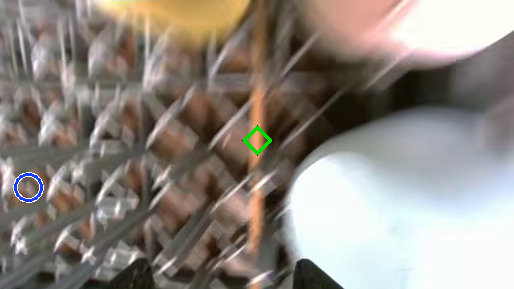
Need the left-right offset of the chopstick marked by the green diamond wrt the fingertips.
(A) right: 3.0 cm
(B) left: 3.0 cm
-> A
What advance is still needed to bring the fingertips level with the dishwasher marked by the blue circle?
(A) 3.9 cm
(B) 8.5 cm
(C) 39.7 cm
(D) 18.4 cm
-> D
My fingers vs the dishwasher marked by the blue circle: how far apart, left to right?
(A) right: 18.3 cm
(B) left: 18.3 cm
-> B
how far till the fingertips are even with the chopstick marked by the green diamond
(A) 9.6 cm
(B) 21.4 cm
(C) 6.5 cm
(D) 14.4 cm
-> D
